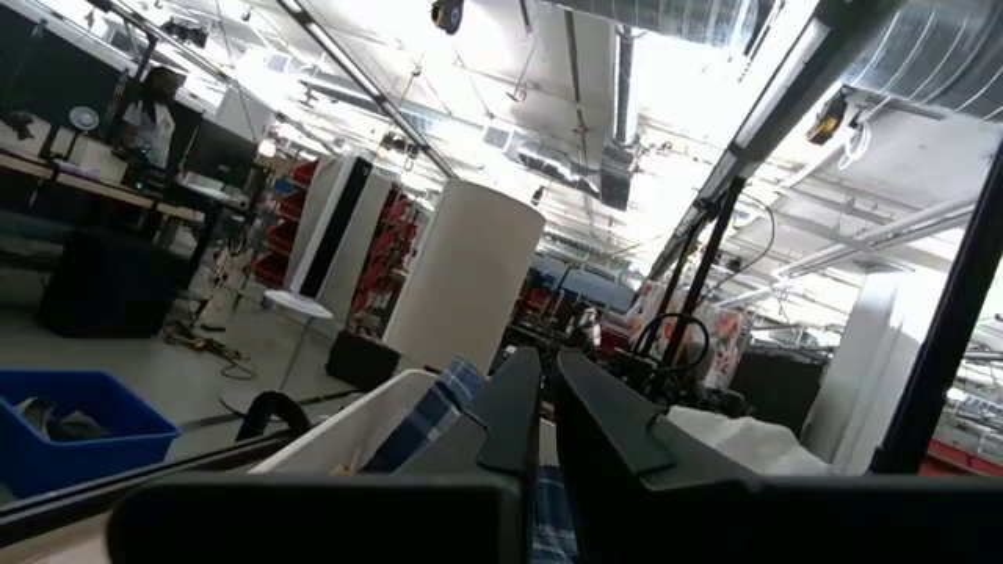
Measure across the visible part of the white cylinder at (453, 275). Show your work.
Physical span: about 14.3 cm
Edges: (415, 260), (514, 300)
Apparent span = sqrt((514 - 415)^2 + (300 - 260)^2) = 107 px
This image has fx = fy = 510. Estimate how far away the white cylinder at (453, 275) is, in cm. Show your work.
Distance = focal length * physical span / apparent span = 510 * 14.3 / 107 = 68.2 cm
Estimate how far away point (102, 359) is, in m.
2.696
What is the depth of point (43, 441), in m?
1.540
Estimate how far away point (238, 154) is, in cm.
439.1
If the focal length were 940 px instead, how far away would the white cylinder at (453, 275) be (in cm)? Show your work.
Distance = focal length * physical span / apparent span = 940 * 14.3 / 107 = 125.6 cm
